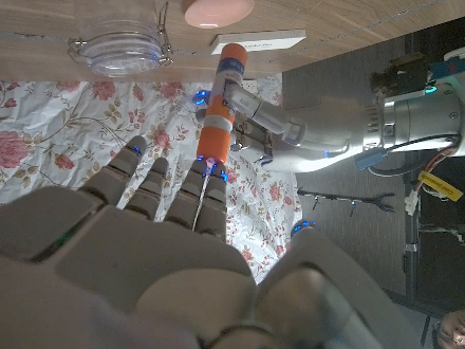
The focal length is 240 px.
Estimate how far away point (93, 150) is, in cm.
63.7
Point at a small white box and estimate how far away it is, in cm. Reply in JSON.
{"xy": [261, 40], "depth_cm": 46.2}
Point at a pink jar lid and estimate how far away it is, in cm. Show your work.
Location: (219, 6)
Opposite edges: (185, 13), (253, 3)
Apparent size = √((253 - 185)² + (13 - 3)²) = 69 px
Real size ≈ 9.4 cm
Distance from the camera = focal length × real size / apparent size = 240 × 9.4 / 69 = 32.7 cm
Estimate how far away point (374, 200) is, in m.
1.728
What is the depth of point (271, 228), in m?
1.093
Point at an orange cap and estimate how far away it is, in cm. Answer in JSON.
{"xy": [215, 136], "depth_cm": 18.5}
